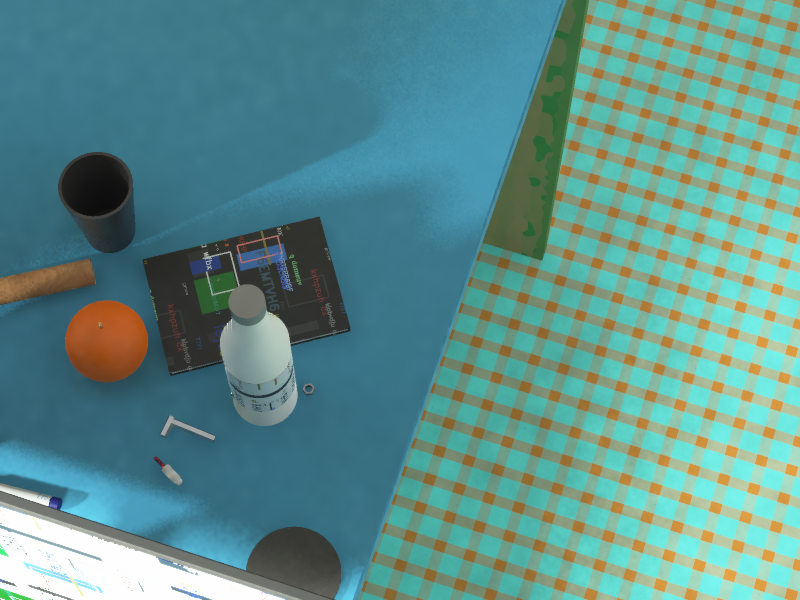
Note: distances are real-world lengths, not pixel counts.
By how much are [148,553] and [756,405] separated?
1.59 meters

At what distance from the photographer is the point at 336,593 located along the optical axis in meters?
1.73

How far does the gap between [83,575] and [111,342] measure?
15.54 inches

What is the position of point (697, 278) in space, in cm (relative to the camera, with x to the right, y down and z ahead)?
(42.5, -3.1, 277.3)

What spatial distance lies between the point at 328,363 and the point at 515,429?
0.91 metres

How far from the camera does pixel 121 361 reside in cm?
175.3

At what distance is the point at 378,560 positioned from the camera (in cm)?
261.7

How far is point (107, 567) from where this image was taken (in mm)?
1332

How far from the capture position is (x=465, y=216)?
186.7 cm

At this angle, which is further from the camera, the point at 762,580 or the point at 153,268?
the point at 762,580

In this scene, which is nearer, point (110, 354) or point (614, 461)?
point (110, 354)

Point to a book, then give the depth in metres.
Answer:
(231, 263), 1.838 metres

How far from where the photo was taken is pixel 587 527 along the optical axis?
263.5cm

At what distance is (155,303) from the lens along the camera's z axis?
182.3 cm

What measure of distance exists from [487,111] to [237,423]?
400 mm

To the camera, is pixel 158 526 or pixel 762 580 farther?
pixel 762 580

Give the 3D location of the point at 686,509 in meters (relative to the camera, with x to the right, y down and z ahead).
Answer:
(0.390, 0.285, 2.644)

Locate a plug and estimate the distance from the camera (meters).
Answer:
(169, 472), 1.761 meters

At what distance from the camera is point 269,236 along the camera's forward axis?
6.065ft
